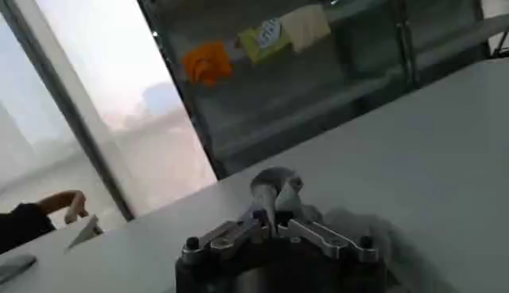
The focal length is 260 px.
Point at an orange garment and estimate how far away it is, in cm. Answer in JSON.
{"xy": [205, 61], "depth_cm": 103.5}
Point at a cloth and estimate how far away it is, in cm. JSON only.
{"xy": [305, 22], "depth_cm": 110.1}
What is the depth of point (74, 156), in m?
1.64
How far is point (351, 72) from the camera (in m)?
1.53
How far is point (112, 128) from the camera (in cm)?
162.8
